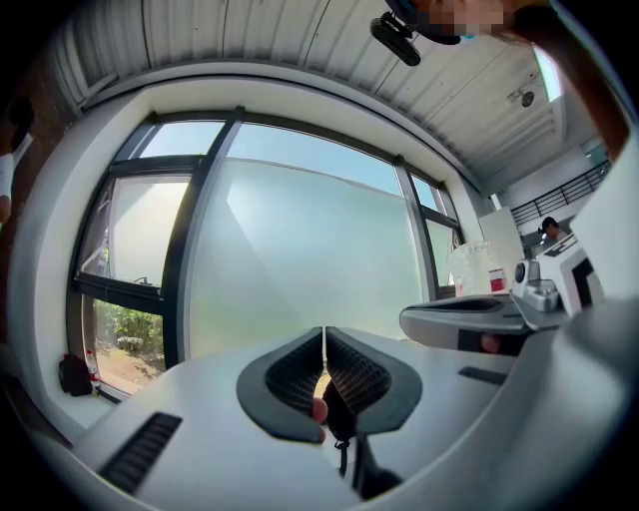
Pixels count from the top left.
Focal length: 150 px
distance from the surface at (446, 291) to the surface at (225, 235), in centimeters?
The distance is about 171.5 cm.

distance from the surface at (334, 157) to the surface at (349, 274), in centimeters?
The distance is about 102.6 cm.

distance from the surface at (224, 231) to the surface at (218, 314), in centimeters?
The distance is about 43.8 cm.

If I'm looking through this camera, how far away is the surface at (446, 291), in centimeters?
I'd estimate 108.0 cm.

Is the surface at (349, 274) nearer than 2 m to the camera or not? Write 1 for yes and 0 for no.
1

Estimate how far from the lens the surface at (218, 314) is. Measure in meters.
The camera is 0.620 m from the surface at (218, 314).

